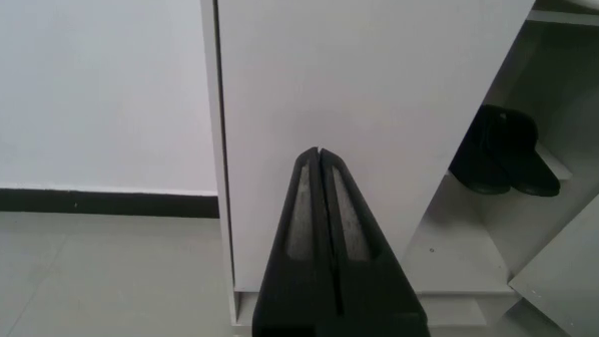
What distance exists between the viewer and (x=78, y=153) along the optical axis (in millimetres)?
626

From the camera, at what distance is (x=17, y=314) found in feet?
1.82

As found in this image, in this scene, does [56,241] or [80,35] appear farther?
[56,241]

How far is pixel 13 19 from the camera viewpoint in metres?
0.47

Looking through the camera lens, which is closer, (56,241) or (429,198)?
(429,198)

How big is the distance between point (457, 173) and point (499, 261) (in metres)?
0.27

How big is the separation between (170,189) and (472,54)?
60.9 centimetres

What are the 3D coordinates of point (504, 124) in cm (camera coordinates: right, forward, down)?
(29.9, 48.4, -6.4)

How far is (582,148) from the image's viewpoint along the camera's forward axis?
0.45m

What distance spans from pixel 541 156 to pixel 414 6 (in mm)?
377

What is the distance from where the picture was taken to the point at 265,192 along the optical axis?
13.42 inches

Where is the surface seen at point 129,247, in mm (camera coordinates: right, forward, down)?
(-355, 669, 164)

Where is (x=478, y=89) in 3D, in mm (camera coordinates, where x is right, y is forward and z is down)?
(154, 285, -68)

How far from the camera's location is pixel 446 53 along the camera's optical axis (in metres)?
0.26

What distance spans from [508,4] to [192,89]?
45.6cm

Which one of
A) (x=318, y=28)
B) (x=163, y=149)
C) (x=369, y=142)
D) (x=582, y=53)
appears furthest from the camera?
(x=163, y=149)

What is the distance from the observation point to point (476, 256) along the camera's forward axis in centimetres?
58.8

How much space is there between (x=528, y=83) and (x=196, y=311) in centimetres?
70.0

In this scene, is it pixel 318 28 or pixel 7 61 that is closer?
pixel 318 28

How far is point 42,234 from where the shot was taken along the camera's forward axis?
2.201 feet

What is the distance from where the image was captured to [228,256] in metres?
0.41

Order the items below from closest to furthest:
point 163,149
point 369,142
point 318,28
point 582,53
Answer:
point 318,28
point 369,142
point 582,53
point 163,149

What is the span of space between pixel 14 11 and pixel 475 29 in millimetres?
601
